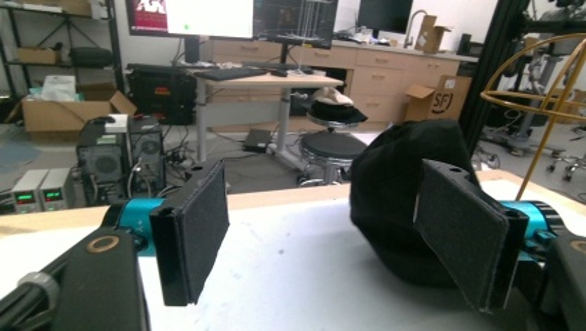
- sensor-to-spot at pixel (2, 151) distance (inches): 73
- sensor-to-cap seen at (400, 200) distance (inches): 9
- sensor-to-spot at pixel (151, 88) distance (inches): 97
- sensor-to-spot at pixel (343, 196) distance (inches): 19
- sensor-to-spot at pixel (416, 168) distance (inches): 9
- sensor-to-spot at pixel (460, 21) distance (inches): 133
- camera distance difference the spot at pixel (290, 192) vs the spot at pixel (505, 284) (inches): 17
